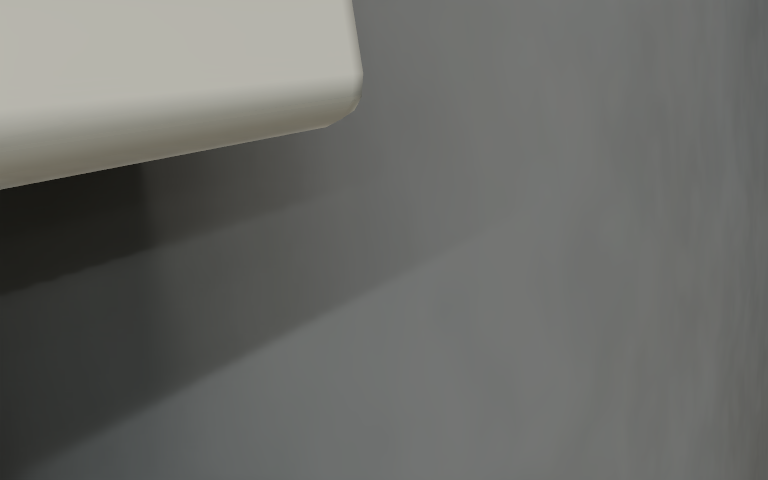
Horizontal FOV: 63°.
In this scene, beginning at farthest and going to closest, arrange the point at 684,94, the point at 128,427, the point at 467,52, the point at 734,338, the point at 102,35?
the point at 734,338 → the point at 684,94 → the point at 467,52 → the point at 128,427 → the point at 102,35

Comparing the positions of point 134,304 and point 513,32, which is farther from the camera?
point 513,32

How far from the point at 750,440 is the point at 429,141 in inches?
17.90

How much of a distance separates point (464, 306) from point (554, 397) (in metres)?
0.060

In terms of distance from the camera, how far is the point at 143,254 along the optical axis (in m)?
0.081

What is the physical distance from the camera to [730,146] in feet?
1.269

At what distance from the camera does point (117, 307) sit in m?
0.078

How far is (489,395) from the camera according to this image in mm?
153

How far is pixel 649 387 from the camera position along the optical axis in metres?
0.259

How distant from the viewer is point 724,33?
0.367m

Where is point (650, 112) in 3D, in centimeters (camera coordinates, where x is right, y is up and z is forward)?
(10.8, 5.2, 25.4)

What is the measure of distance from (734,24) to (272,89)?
0.431m

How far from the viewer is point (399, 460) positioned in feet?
0.410

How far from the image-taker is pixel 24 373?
70 millimetres

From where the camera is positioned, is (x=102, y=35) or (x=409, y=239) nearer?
(x=102, y=35)

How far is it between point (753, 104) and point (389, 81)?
429 millimetres

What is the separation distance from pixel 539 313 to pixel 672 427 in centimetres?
15.9

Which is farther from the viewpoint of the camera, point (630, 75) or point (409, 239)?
point (630, 75)

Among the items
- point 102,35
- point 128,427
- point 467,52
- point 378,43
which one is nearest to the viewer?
point 102,35

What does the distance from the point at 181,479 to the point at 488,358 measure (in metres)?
0.085

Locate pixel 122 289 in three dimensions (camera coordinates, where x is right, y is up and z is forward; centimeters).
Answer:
(-3.3, -0.6, 7.9)

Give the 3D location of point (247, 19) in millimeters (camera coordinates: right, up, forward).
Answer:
(-9, 15, 43)

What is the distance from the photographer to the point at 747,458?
454 millimetres
